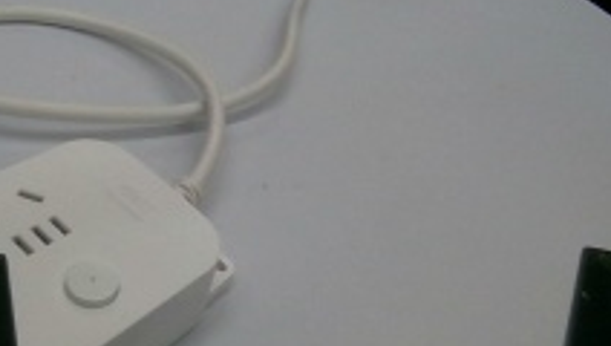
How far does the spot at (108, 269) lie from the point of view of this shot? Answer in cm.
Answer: 17
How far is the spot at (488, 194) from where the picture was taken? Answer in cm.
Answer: 31
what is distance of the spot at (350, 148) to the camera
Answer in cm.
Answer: 30
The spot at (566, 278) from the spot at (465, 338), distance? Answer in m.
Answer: 0.07
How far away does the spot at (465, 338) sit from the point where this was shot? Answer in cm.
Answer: 24
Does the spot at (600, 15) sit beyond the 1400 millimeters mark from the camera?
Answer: no
